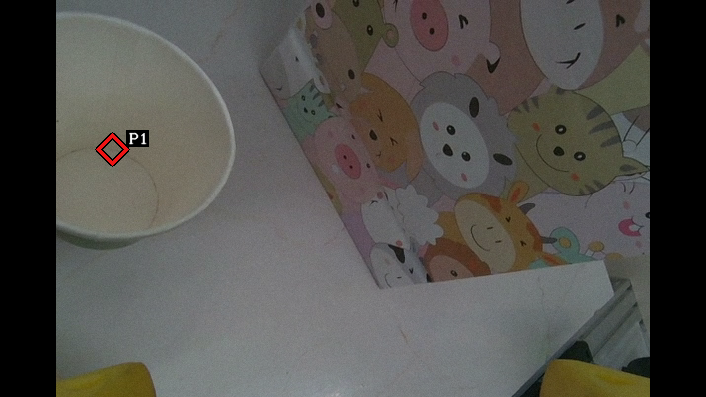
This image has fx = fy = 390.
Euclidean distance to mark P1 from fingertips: 21.9 centimetres
